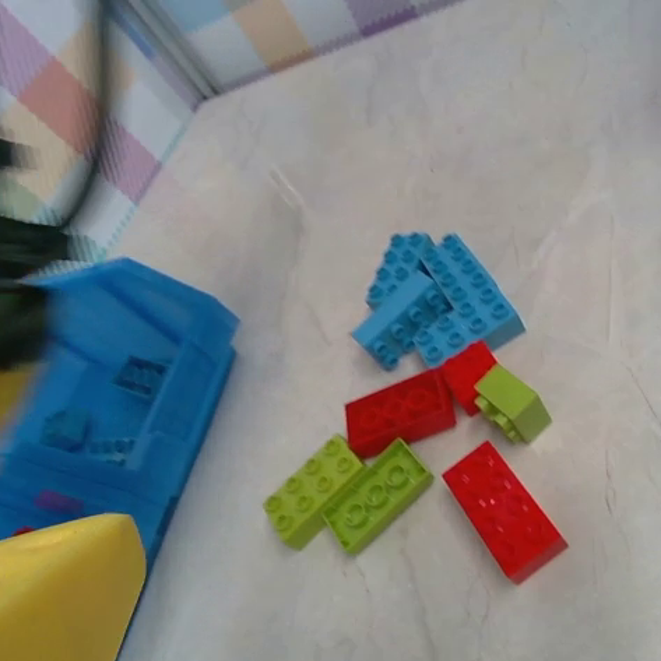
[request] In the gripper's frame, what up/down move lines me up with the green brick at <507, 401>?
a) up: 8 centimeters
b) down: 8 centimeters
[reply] b)
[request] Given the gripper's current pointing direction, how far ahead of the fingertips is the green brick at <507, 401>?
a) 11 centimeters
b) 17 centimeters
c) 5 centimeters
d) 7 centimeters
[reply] b)
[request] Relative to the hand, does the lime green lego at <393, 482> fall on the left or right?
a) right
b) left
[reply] b)
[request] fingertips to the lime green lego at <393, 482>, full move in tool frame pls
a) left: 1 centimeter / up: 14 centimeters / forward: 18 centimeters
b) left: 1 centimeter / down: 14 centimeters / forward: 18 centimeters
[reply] b)
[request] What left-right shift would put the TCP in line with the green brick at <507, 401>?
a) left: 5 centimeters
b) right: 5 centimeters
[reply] b)
